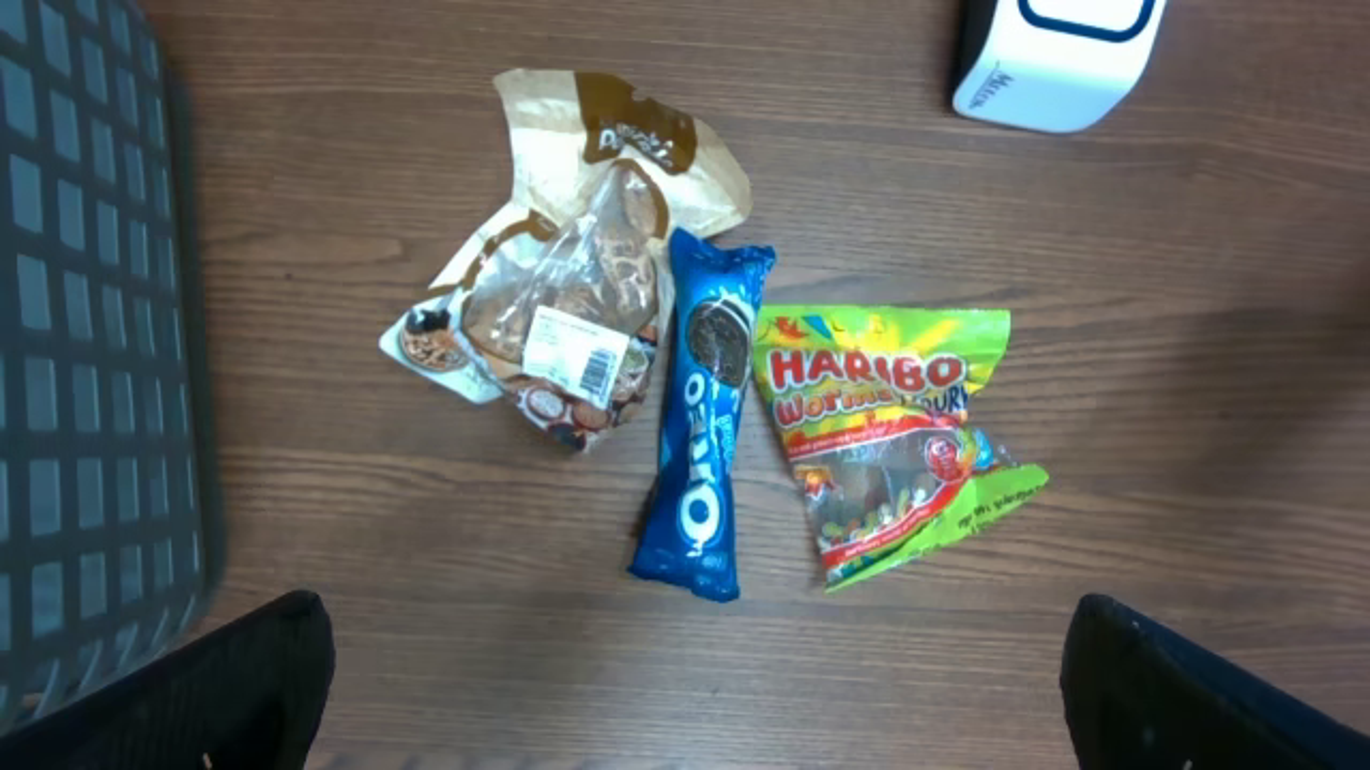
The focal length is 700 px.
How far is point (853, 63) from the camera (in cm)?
42.6
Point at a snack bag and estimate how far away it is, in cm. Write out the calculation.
Location: (872, 373)
Opposite edges: (869, 308), (950, 543)
Size in pixels = sqrt((950 - 869)^2 + (543 - 308)^2) = 249 px
True size: about 14.0 cm
Distance = focal length * true size / size in pixels = 700 * 14.0 / 249 = 39.4 cm
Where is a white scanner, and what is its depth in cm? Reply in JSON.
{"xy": [1054, 52], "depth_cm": 36.9}
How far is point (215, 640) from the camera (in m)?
0.077
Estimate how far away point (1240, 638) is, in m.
0.415
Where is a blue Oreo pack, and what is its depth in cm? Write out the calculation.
Location: (688, 557)
Opposite edges: (683, 587), (724, 250)
Size in pixels = sqrt((724 - 683)^2 + (587 - 250)^2) = 339 px
True size: about 18.2 cm
Distance = focal length * true size / size in pixels = 700 * 18.2 / 339 = 37.6 cm
